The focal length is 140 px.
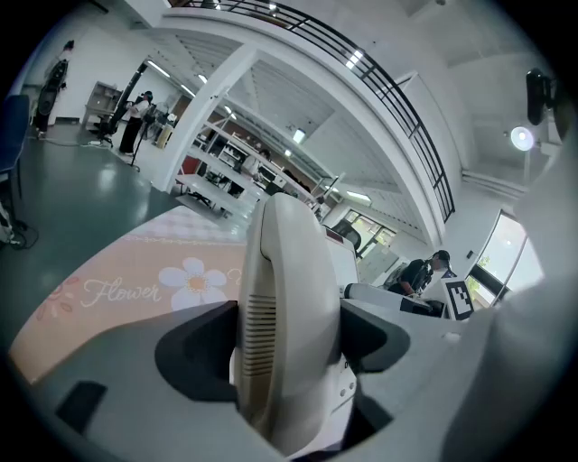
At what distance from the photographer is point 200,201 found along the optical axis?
237.5cm

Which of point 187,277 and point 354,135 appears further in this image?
point 354,135

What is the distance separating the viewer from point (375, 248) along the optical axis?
353.1 centimetres

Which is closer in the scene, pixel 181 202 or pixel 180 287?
pixel 180 287

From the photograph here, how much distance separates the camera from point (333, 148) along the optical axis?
114.53 inches

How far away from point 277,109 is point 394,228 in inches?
188.87

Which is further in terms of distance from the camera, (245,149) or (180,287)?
(245,149)

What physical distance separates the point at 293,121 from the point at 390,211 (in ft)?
12.431

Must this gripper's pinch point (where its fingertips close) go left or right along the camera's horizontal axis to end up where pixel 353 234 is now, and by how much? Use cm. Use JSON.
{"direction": "right", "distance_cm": 60.5}

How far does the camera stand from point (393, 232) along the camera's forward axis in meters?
3.825

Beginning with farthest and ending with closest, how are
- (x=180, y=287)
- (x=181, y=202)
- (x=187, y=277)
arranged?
(x=181, y=202)
(x=187, y=277)
(x=180, y=287)

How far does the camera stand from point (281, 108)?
2645mm

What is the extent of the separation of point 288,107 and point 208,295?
3678mm

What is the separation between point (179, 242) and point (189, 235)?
0.058 meters

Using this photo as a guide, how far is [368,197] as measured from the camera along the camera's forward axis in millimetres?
3319

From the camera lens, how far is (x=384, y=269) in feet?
9.678

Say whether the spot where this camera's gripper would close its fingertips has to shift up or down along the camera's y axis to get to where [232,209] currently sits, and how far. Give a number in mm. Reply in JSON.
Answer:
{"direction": "up", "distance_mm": 354}

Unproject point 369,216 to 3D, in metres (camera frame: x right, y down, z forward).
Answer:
(3.050, -0.550, 4.580)

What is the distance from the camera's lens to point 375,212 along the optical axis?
176.65 inches

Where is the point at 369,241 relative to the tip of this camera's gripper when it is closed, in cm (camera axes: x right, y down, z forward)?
(296.9, 32.7, 436.7)

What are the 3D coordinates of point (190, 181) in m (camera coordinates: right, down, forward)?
(-1.384, -0.701, 1.638)

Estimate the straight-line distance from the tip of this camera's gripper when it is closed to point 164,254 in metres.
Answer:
0.373

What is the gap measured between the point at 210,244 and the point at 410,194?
2793mm

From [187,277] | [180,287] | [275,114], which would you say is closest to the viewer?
[180,287]

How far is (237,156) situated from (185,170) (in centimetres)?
447.2

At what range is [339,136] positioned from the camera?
2335mm

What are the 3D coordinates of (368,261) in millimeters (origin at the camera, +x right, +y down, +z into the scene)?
(2314, 864, 3485)
